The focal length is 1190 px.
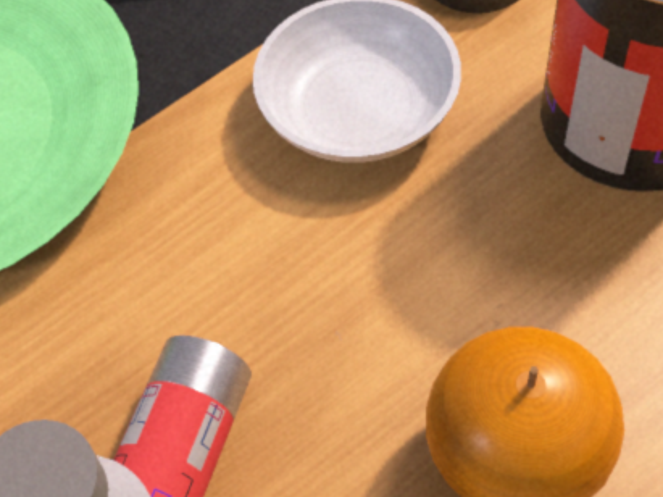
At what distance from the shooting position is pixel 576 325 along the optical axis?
441mm

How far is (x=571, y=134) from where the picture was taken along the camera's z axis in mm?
457

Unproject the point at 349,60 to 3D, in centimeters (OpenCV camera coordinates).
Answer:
(0.7, -7.9, 50.7)

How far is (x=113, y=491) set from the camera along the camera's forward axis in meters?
0.298

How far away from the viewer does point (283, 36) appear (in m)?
0.496

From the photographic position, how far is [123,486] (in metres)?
0.305

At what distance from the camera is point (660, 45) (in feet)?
1.299

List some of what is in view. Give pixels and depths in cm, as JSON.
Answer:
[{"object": "battery", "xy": [184, 425], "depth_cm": 39.3}]

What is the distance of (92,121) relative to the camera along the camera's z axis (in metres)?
0.487

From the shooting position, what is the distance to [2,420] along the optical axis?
432 mm
